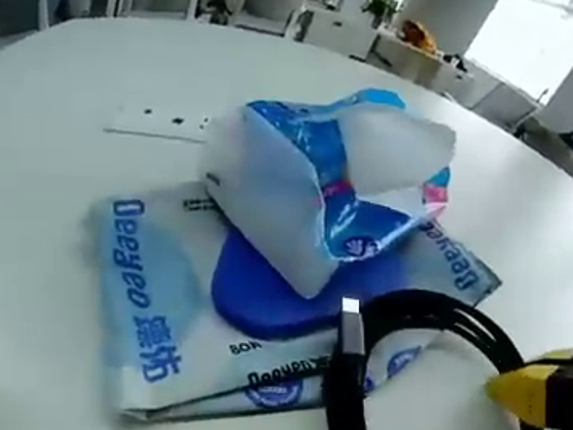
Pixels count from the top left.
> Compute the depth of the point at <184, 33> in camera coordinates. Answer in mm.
About 600 millimeters.
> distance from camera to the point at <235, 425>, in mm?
About 118 millimeters.
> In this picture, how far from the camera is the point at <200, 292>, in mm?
About 159 millimeters.
